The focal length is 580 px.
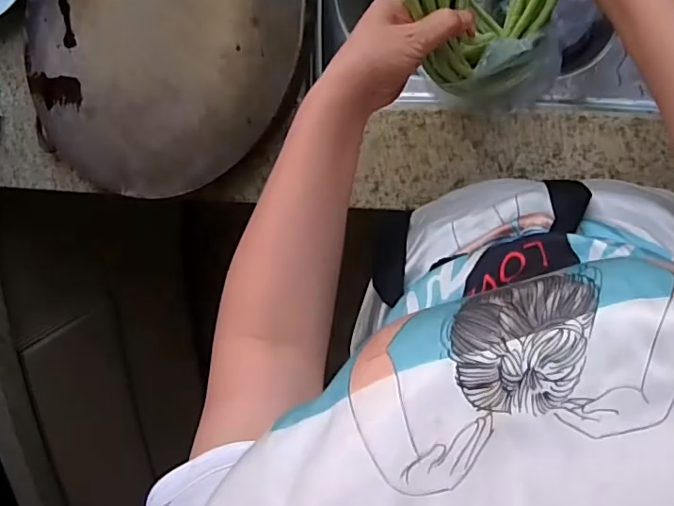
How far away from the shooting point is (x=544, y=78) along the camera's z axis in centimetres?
49.1

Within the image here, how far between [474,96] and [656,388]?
36.8 centimetres

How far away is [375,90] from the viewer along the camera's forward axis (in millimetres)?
404

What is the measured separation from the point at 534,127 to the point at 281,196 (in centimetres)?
25.4

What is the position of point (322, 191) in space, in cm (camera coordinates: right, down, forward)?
(-1.1, -4.3, 41.2)

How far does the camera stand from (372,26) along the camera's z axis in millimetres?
394

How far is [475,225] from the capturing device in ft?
1.357

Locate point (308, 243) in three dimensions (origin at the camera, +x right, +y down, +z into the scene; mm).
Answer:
(-20, -6, 411)

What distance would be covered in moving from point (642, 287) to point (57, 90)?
0.630 m

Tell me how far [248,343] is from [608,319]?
25.0 cm

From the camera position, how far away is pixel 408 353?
0.800 ft

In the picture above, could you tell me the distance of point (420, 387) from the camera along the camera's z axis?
23.0 cm

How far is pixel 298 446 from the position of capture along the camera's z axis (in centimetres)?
23.6

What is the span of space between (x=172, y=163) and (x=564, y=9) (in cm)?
44.2

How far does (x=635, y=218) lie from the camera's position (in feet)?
1.240

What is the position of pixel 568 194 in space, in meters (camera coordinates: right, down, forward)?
(0.170, -0.041, 0.402)

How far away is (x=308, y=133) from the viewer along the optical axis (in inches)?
15.92
